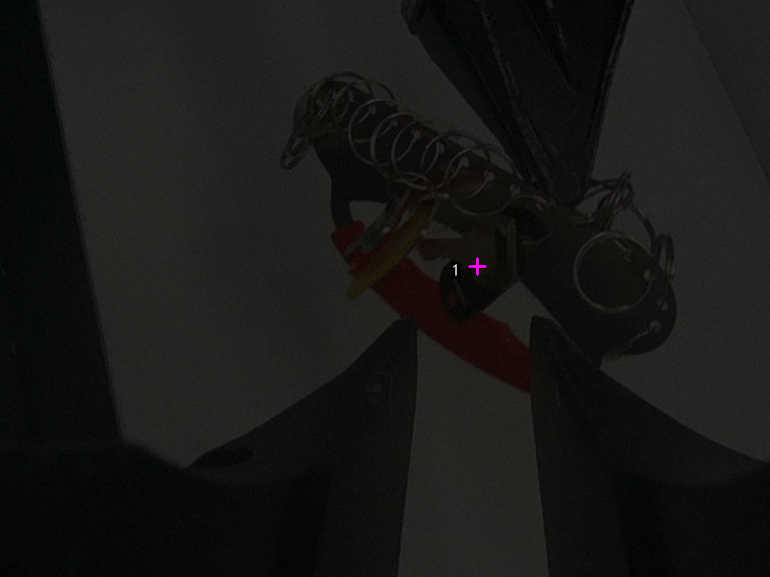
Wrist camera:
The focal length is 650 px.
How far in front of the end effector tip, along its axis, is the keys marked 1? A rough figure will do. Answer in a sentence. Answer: Moving straight along its axis, the tool tip reaches the level of the keys marked 1 after 4 cm.
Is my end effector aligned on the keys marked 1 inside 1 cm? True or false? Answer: false
